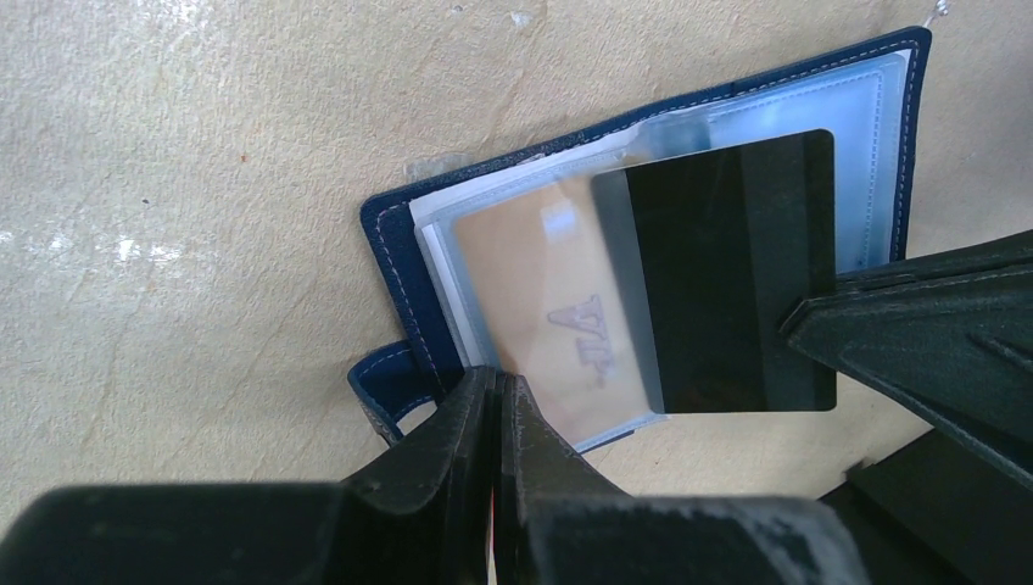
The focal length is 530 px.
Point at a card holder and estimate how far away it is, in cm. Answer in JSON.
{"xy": [411, 372], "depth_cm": 14.4}
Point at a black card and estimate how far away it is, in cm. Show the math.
Location: (733, 213)
Endpoints: (616, 275), (833, 270)
Apparent size = sqrt((833 - 616)**2 + (275 - 270)**2) = 217 px
Real size ~ 5.4 cm
Depth = focal length * real size / apparent size = 530 * 5.4 / 217 = 13.2 cm
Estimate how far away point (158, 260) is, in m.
0.116
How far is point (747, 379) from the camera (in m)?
0.152
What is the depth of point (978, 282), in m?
0.113
